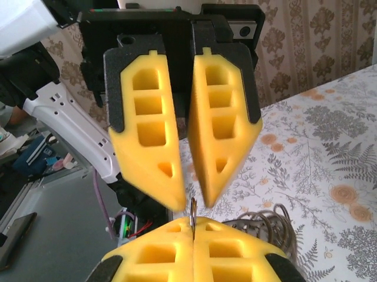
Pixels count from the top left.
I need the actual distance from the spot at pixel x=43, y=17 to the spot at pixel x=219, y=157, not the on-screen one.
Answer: 23.5 centimeters.
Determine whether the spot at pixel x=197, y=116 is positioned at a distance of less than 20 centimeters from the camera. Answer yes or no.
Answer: Yes.
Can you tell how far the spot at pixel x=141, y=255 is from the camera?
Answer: 6.7 centimeters.
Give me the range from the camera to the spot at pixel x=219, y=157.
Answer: 9.2 centimeters.
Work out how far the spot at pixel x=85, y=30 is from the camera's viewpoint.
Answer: 10.7 centimeters.
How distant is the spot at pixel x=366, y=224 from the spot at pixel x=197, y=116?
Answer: 39.3 centimeters.
